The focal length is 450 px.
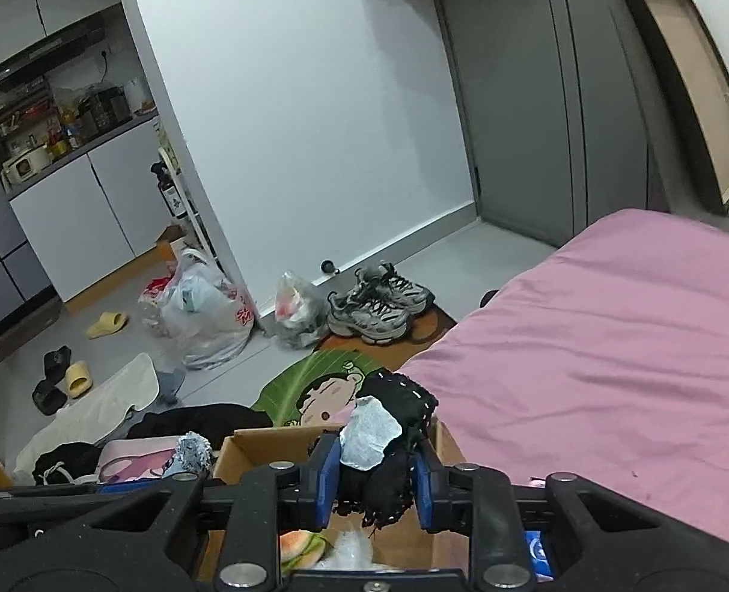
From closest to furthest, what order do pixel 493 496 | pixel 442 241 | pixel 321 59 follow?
pixel 493 496 < pixel 321 59 < pixel 442 241

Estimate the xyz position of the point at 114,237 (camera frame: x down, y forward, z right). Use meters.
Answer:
(-0.335, 2.092, -1.309)

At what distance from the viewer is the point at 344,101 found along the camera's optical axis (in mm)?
1270

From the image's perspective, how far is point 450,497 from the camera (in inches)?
3.61

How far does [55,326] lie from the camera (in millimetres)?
2011

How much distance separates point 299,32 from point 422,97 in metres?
0.475

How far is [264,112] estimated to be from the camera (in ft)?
3.801

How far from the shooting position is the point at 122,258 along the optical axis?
2.155 metres

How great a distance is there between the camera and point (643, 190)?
3.391 feet

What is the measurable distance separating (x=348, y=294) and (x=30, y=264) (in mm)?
2288

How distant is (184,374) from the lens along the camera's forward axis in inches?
52.24

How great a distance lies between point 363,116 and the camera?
1.320 metres

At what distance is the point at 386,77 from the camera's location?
1.307 m

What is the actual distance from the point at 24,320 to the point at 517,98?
291.9cm

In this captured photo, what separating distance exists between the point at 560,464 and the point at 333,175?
1180 mm

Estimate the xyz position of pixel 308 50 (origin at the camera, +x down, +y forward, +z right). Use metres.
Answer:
(-0.710, 1.149, -0.164)

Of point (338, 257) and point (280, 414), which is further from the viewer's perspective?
point (338, 257)

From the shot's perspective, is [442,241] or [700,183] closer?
[700,183]

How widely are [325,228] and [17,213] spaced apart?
1.670 meters

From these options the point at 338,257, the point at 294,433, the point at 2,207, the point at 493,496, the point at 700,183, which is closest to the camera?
the point at 493,496

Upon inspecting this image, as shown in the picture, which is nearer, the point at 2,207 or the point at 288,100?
the point at 288,100

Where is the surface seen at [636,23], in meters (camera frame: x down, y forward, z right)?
(-0.453, 0.526, 0.427)

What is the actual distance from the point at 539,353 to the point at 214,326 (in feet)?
3.437
